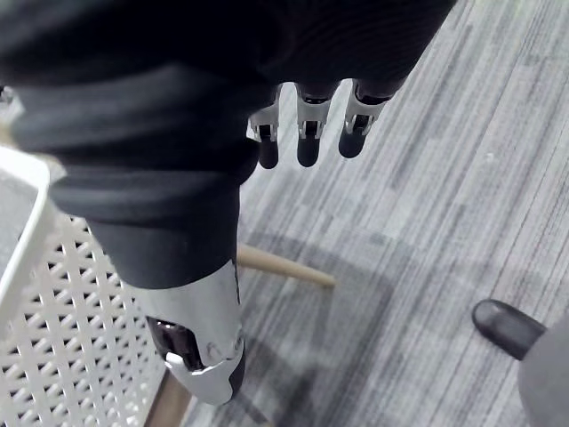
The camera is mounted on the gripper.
Q1. Depth to the point at (x=499, y=16), please. A rough figure will do. Tell me briefly.
A1. The point at (x=499, y=16) has a depth from the camera of 0.62 meters.

Q2. the depth at the point at (x=522, y=222)? A rough figure will do. Tell me briefly.
A2. The distance from the camera to the point at (x=522, y=222) is 0.49 meters.

Q3. The point at (x=541, y=313) — depth? A rough figure will do. Tell me briefly.
A3. The point at (x=541, y=313) has a depth from the camera of 0.44 meters.

